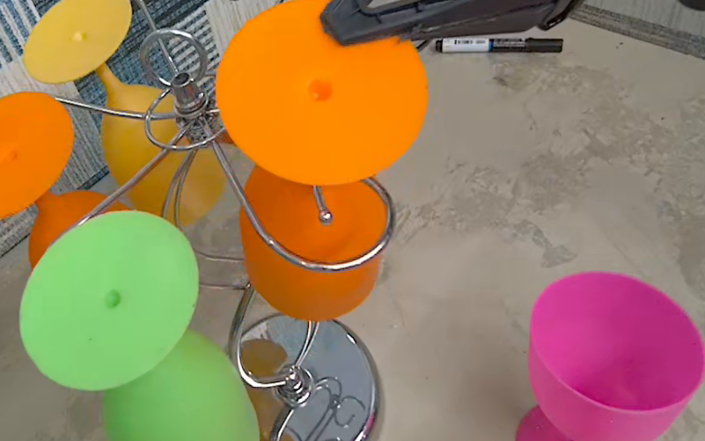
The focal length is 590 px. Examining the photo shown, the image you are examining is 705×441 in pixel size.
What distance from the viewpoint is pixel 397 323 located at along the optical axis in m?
0.589

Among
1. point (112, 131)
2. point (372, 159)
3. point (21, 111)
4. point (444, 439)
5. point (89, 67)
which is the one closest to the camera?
point (372, 159)

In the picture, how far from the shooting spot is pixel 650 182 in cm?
66.5

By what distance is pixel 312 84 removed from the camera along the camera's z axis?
217 mm

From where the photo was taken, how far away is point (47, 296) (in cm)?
22.8

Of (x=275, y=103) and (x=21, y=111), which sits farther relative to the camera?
(x=21, y=111)

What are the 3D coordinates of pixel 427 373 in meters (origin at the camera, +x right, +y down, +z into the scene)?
(0.056, 0.122, 0.560)

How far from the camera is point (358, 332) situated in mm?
586

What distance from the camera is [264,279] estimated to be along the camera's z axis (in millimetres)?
315

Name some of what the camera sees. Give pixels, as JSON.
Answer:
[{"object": "black marker", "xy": [497, 44]}]

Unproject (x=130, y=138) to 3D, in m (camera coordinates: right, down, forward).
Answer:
(-0.154, -0.052, 0.383)

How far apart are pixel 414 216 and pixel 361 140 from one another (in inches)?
17.98

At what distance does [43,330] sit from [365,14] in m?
0.170

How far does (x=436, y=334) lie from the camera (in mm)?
581

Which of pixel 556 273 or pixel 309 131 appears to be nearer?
pixel 309 131

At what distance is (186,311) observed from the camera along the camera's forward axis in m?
0.224

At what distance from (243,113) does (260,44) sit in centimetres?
2.9

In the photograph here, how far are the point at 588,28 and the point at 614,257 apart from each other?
0.329 meters
